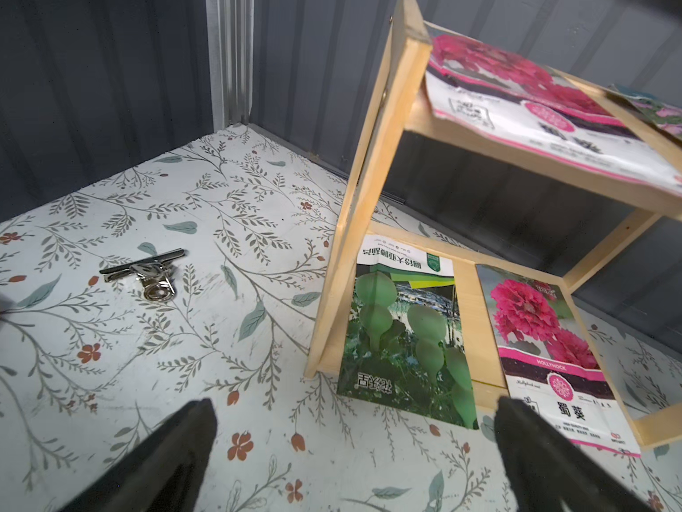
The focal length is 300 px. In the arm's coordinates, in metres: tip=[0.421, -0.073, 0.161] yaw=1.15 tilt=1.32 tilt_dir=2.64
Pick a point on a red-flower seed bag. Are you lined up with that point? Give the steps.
Red-flower seed bag: pixel (544, 348)
Where the gripper would land if lowered vertically: (285, 506)
Error right in the picture ~ 0.233 m
Error up in the picture ~ 0.120 m
Picture right, in the arm's axes = (cos(yaw), sin(yaw)) = (cos(1.15), sin(1.15)) = (0.408, 0.913)
Picture up, in the arm's axes = (-sin(yaw), cos(yaw)) = (-0.913, 0.408)
Move = error right * picture right + error up * picture up = 0.233 * (0.408, 0.913) + 0.120 * (-0.913, 0.408) = (-0.014, 0.262) m
Target = tip + move = (0.421, -0.073) + (-0.014, 0.262) = (0.407, 0.189) m
Length of the move = sqrt((-0.014)**2 + 0.262**2) = 0.262 m
Lined up (within 0.02 m)? 0.262 >= 0.02, so no
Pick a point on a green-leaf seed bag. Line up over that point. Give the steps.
Green-leaf seed bag: pixel (405, 343)
Where the gripper would land if lowered vertically: (285, 506)
Error right in the picture ~ 0.082 m
Error up in the picture ~ 0.103 m
Picture right, in the arm's axes = (cos(yaw), sin(yaw)) = (cos(1.15), sin(1.15)) = (0.408, 0.913)
Picture up, in the arm's axes = (-sin(yaw), cos(yaw)) = (-0.913, 0.408)
Move = error right * picture right + error up * picture up = 0.082 * (0.408, 0.913) + 0.103 * (-0.913, 0.408) = (-0.061, 0.117) m
Target = tip + move = (0.421, -0.073) + (-0.061, 0.117) = (0.360, 0.044) m
Length of the move = sqrt((-0.061)**2 + 0.117**2) = 0.132 m
Lined up before moving (within 0.02 m)? 0.132 >= 0.02, so no
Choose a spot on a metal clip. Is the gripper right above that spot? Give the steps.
Metal clip: pixel (145, 276)
Where the gripper would land if lowered vertically: (285, 506)
Error right in the picture ~ -0.140 m
Error up in the picture ~ 0.132 m
Picture right, in the arm's axes = (cos(yaw), sin(yaw)) = (cos(1.15), sin(1.15)) = (0.408, 0.913)
Picture up, in the arm's axes = (-sin(yaw), cos(yaw)) = (-0.913, 0.408)
Move = error right * picture right + error up * picture up = -0.140 * (0.408, 0.913) + 0.132 * (-0.913, 0.408) = (-0.178, -0.074) m
Target = tip + move = (0.421, -0.073) + (-0.178, -0.074) = (0.243, -0.147) m
Length of the move = sqrt((-0.178)**2 + (-0.074)**2) = 0.193 m
Lined up (within 0.02 m)? 0.193 >= 0.02, so no
